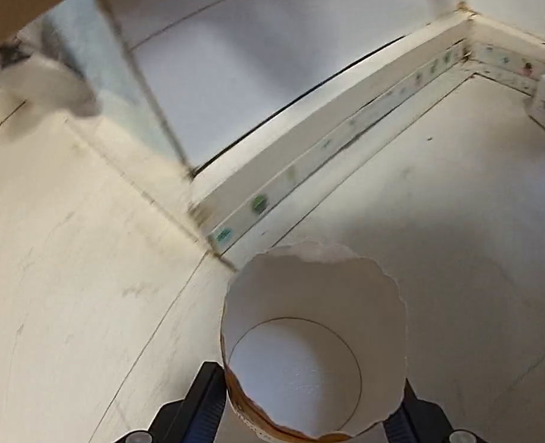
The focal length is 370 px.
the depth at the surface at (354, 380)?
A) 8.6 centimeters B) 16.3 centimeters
A) 8.6 centimeters
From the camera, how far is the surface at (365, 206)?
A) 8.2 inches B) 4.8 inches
A) 8.2 inches
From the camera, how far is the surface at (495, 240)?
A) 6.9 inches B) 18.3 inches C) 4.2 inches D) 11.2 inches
A) 6.9 inches
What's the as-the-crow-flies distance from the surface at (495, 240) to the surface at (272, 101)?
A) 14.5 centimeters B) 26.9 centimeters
A) 14.5 centimeters
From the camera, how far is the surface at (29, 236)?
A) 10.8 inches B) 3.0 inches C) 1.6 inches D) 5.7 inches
A) 10.8 inches
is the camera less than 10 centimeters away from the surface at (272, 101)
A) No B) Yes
A) No
